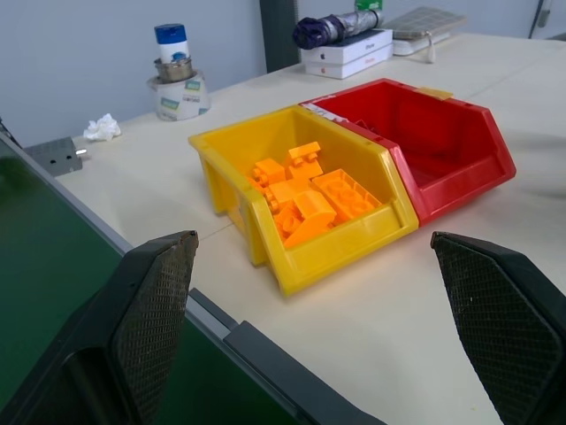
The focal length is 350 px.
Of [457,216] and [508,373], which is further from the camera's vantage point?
[457,216]

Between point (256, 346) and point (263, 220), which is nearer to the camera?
point (256, 346)

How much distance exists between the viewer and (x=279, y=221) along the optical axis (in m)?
0.28

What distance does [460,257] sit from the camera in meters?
0.09

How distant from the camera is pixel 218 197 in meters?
0.33

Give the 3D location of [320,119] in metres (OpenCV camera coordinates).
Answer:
(0.036, -0.089, 0.331)

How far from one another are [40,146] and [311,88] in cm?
43.9

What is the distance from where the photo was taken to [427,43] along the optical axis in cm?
71.9

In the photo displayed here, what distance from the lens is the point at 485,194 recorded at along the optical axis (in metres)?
0.32

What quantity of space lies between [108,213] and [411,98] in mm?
346

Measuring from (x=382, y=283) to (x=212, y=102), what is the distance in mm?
503

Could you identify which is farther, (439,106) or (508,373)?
(439,106)

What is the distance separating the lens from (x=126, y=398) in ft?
0.20

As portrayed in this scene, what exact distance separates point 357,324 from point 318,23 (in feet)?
1.90

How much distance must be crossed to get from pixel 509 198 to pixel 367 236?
0.524 feet

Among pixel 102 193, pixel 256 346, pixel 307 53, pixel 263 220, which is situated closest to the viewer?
pixel 256 346

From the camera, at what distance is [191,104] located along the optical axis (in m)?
0.57

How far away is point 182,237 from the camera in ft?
0.31

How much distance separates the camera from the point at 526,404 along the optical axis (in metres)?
0.06

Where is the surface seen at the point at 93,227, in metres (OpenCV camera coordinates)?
(-0.120, 0.009, 0.219)

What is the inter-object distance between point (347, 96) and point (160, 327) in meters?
0.36

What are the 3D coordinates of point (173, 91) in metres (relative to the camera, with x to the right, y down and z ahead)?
(-0.174, -0.197, 0.557)

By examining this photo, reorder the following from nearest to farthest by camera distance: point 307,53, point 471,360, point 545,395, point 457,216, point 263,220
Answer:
1. point 545,395
2. point 471,360
3. point 263,220
4. point 457,216
5. point 307,53
